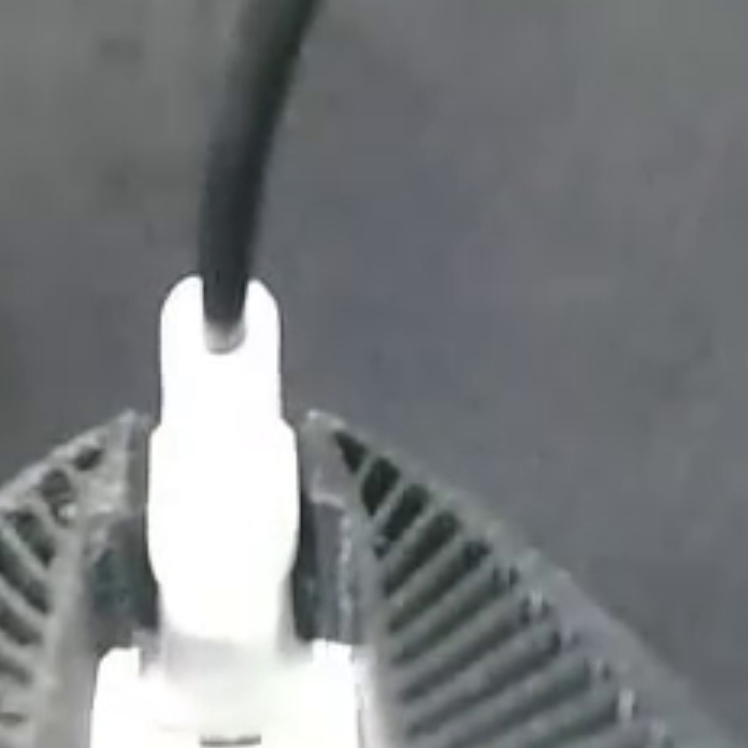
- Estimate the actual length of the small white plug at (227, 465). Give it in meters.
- Around 0.034 m long.
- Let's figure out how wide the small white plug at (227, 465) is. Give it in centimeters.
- 1.2 cm or so.
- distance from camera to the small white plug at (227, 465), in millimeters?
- About 122 mm.
